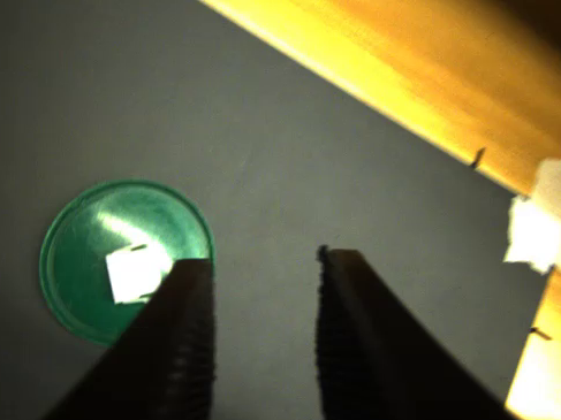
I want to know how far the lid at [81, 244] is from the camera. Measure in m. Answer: About 0.273 m
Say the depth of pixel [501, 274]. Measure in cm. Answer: About 31.8 cm
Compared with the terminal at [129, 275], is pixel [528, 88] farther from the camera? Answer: Yes
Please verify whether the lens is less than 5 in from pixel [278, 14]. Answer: No
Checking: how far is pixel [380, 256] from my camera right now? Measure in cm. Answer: About 30.5 cm
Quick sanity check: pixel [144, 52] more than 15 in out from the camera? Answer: No
